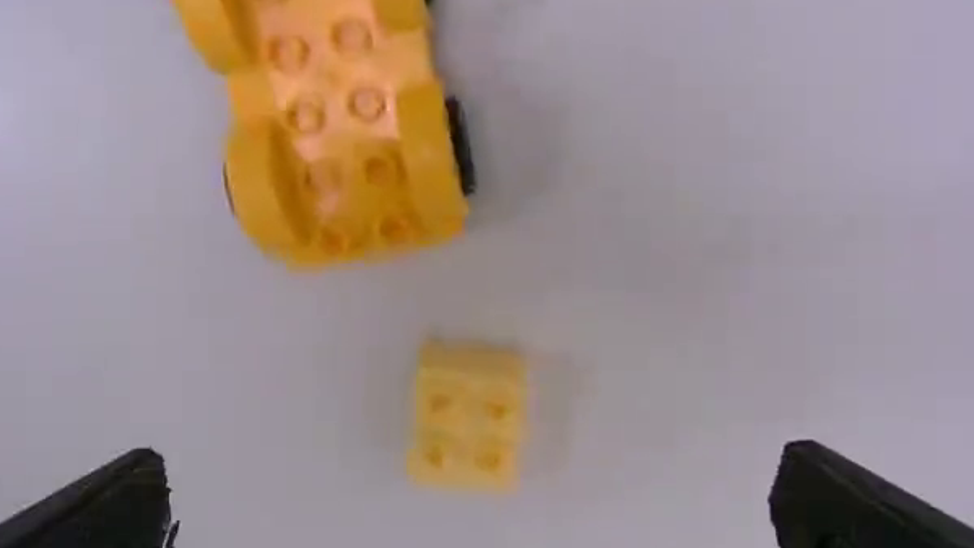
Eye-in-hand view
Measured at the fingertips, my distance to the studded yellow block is 9 centimeters.
